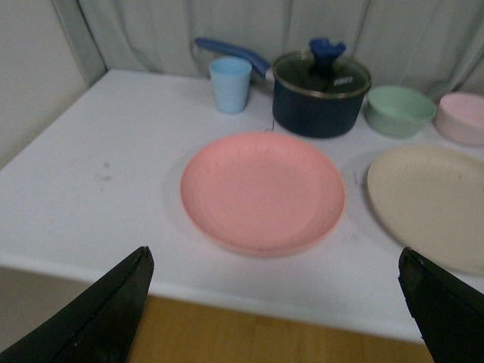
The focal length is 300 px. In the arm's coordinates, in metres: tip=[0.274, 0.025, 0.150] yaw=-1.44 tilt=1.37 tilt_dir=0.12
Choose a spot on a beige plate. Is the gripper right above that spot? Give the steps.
Beige plate: pixel (431, 200)
Spot straight below the gripper: below the image
Offset right in the image ≈ 0.277 m
Offset up in the image ≈ 0.248 m
Image right, in the arm's axes = (cos(yaw), sin(yaw)) = (cos(-1.44), sin(-1.44)) = (0.130, -0.991)
Image up, in the arm's axes = (-sin(yaw), cos(yaw)) = (0.991, 0.130)
Move = offset right × image right + offset up × image up = 0.277 × (0.130, -0.991) + 0.248 × (0.991, 0.130) = (0.282, -0.242) m
Goal = tip + move = (0.274, 0.025) + (0.282, -0.242) = (0.556, -0.217) m
Length of the move = √(0.282² + (-0.242)²) = 0.372 m
Lined up (within 0.02 m)? 0.372 ≥ 0.02, so no
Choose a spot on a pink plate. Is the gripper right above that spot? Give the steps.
Pink plate: pixel (262, 190)
Spot straight below the gripper: below the image
Offset right in the image ≈ 0.033 m
Offset up in the image ≈ 0.270 m
Image right, in the arm's axes = (cos(yaw), sin(yaw)) = (cos(-1.44), sin(-1.44)) = (0.130, -0.991)
Image up, in the arm's axes = (-sin(yaw), cos(yaw)) = (0.991, 0.130)
Move = offset right × image right + offset up × image up = 0.033 × (0.130, -0.991) + 0.270 × (0.991, 0.130) = (0.272, 0.002) m
Goal = tip + move = (0.274, 0.025) + (0.272, 0.002) = (0.546, 0.027) m
Length of the move = √(0.272² + 0.002²) = 0.272 m
Lined up (within 0.02 m)? 0.272 ≥ 0.02, so no
